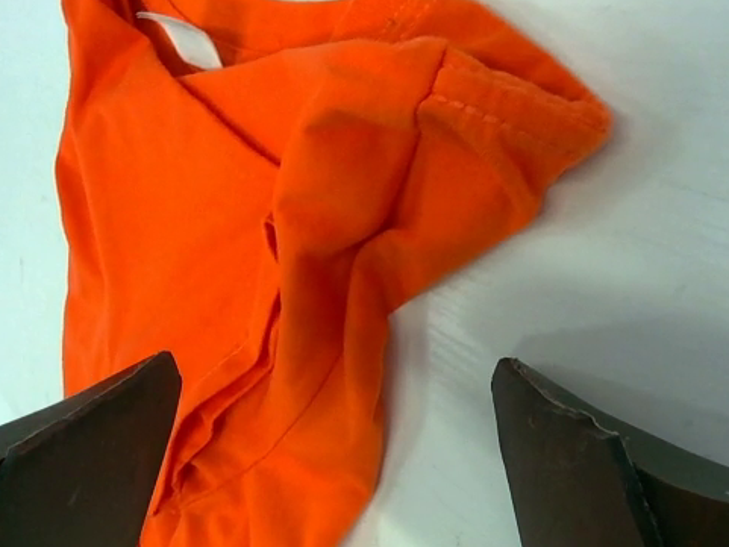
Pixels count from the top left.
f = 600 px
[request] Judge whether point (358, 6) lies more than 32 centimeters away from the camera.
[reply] No.
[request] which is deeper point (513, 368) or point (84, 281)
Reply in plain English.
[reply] It would be point (84, 281).
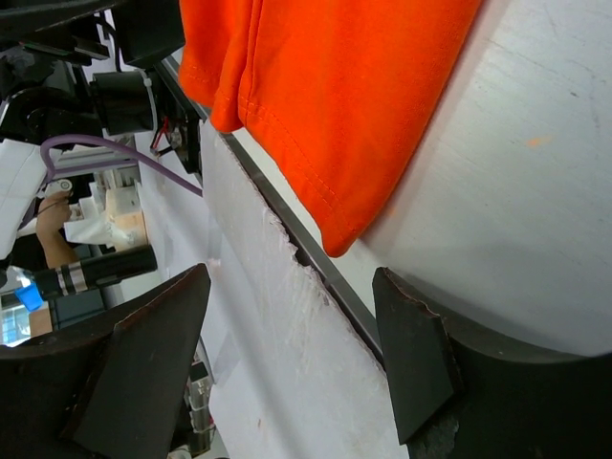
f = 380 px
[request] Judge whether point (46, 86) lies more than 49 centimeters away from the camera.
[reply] No.
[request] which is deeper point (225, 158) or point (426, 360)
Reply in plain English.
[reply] It would be point (225, 158).
